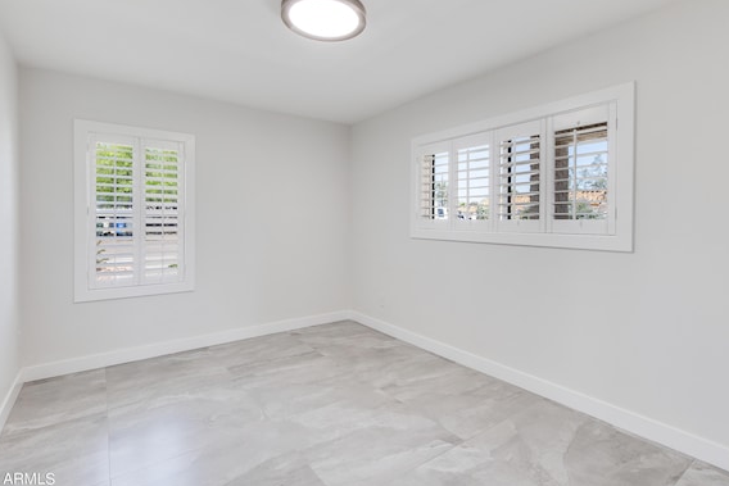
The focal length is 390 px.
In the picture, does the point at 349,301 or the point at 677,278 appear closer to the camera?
the point at 677,278

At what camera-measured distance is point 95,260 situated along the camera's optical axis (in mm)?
3472

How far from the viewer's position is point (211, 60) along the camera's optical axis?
9.89 feet

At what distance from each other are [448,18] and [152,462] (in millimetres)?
3082

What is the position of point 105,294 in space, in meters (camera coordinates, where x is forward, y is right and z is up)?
(3.53, -2.31, -0.45)

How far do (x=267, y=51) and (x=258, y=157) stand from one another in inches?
63.9

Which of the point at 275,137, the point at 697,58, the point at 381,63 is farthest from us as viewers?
the point at 275,137

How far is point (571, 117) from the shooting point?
2.64 metres

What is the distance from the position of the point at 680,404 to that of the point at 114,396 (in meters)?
3.73

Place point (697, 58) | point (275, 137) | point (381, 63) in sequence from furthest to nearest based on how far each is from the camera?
point (275, 137) → point (381, 63) → point (697, 58)

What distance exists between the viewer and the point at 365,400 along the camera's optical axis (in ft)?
9.36

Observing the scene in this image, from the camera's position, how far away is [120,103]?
11.6 ft

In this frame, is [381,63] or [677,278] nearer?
[677,278]

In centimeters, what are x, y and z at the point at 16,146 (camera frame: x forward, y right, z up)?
(299, -266, 74)

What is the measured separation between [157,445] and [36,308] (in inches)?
74.3

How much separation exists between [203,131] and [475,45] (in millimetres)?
2767

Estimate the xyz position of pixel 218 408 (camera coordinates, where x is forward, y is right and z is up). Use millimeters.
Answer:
(2754, -1011, -1149)

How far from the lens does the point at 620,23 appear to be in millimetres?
2353

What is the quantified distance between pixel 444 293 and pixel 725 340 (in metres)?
2.05

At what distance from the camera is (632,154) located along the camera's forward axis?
232 cm

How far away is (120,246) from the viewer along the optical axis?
3562 millimetres

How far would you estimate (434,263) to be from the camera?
151 inches

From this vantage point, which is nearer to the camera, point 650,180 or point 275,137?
point 650,180
